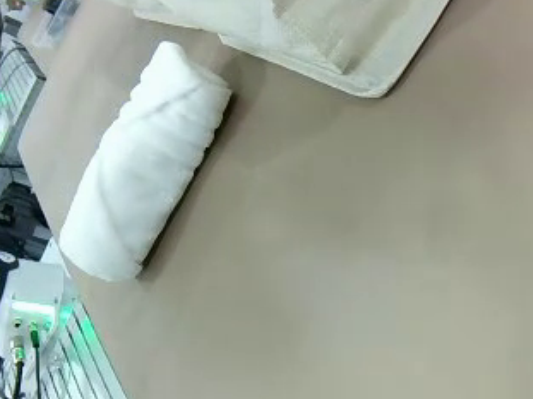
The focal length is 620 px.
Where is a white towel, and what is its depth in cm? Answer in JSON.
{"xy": [143, 163], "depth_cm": 51.4}
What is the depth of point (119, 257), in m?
0.531
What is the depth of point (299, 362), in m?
0.399
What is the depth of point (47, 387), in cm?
101.6
